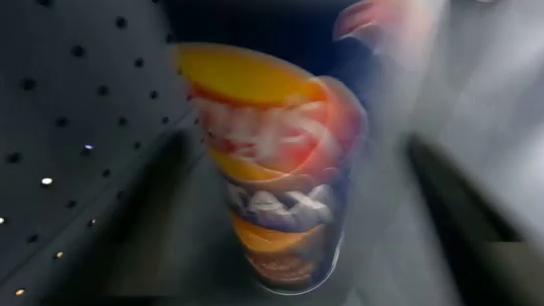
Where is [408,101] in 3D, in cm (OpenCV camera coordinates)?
(12.7, -4.7, 29.9)

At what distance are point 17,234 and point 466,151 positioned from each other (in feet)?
1.026

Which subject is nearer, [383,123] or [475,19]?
[383,123]

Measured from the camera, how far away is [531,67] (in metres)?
0.316

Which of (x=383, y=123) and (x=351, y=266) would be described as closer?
(x=351, y=266)

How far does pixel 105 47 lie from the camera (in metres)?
0.174

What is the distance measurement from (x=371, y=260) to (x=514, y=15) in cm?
34.8

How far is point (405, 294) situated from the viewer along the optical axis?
0.200 metres

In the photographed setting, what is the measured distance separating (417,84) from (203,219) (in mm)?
234

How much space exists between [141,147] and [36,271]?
0.096m

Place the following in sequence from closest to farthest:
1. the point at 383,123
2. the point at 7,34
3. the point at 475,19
1. the point at 7,34
2. the point at 383,123
3. the point at 475,19

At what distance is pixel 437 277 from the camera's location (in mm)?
205

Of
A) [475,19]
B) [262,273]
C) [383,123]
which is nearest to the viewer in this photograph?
[262,273]

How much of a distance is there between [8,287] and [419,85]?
0.349 meters

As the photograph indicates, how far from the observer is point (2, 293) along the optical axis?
0.186 meters

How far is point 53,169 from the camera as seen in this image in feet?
0.597

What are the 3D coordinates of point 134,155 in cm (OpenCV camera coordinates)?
(-9.2, 0.2, 22.1)

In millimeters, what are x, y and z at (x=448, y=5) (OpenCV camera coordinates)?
(214, -178, 391)

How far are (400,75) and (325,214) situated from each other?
0.238m

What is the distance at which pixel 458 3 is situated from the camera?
39.3 cm

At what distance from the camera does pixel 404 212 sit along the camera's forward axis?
234 millimetres

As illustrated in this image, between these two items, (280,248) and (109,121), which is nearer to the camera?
(280,248)

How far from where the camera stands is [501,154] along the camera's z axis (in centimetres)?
25.7
